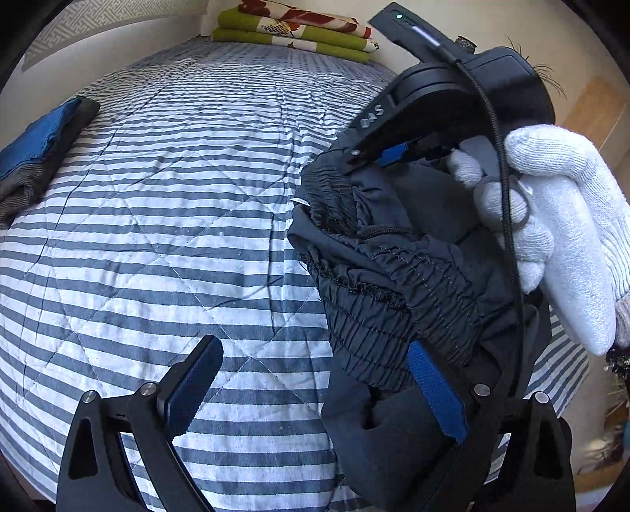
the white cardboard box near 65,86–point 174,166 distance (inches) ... Not in the image.
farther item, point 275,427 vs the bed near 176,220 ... bed near 176,220
